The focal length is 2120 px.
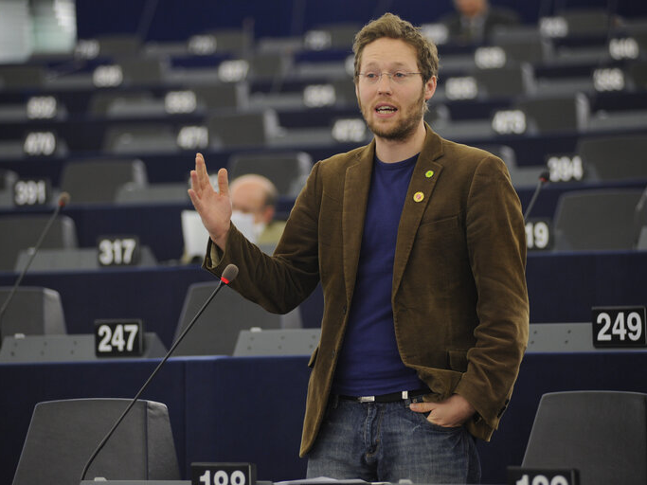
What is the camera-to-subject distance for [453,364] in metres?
3.88

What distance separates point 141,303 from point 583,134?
15.4ft

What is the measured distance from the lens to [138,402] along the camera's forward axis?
5520 millimetres

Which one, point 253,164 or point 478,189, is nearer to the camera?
point 478,189

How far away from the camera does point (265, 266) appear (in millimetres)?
4158

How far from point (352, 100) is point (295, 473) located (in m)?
10.6

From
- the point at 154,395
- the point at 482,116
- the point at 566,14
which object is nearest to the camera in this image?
the point at 154,395

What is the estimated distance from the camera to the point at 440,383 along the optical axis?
3.81 m

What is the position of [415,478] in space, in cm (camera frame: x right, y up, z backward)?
(17, -43, -382)

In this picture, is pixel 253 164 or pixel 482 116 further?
pixel 482 116

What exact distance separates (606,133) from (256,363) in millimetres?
7334

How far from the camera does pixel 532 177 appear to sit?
11.5 m

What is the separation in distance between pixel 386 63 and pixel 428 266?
41 cm

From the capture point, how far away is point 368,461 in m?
3.90

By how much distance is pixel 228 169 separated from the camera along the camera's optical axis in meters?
13.0

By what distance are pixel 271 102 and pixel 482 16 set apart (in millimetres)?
3821

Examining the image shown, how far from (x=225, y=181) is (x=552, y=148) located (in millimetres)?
9317

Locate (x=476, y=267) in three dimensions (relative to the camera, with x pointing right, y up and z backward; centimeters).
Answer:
(28, -5, -388)

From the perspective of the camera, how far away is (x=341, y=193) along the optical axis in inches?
165

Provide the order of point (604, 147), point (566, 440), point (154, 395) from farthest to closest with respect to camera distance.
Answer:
point (604, 147) > point (154, 395) > point (566, 440)

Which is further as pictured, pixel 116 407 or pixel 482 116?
pixel 482 116

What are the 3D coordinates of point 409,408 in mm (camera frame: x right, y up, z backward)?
(157, -304, -3875)

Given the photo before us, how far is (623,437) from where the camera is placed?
5.16m
